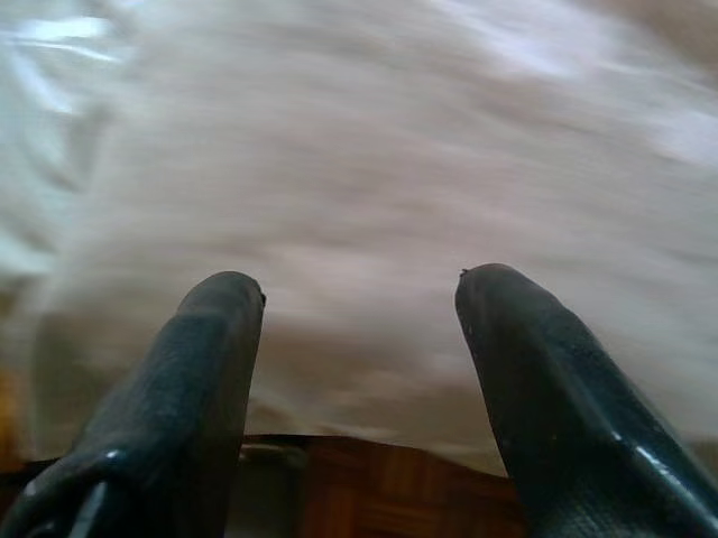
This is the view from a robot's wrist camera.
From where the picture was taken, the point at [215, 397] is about 62 mm away.
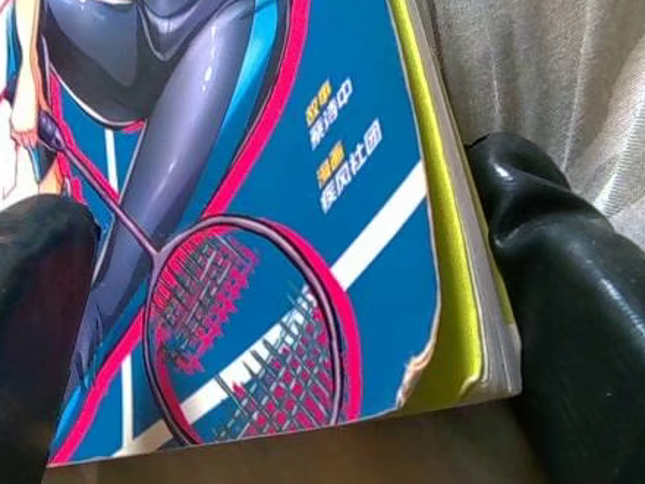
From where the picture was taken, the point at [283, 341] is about 86 mm away.
